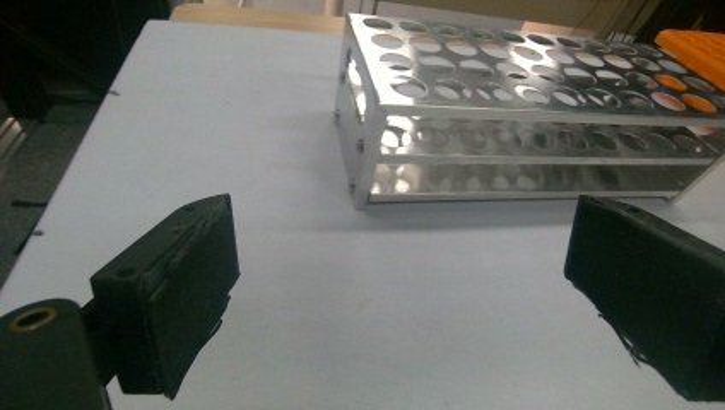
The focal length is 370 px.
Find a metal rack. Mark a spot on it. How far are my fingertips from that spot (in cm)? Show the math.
Where the fingertips would meet: pixel (395, 211), depth ≈ 11.2 cm
Metal rack: pixel (529, 110), depth ≈ 18.6 cm
Ahead = object depth - fingertip depth = 18.6 - 11.2 = 7.4 cm
Right of the fingertips ≈ 7.4 cm
Down from the fingertips ≈ -5.0 cm
Straight-line distance = sqrt(ahead^2 + right^2 + down^2) = sqrt(7.4^2 + 7.4^2 + (-5.0)^2) = 11.6 cm
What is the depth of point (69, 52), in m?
1.116
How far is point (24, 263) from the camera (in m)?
0.167
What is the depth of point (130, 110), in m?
0.251
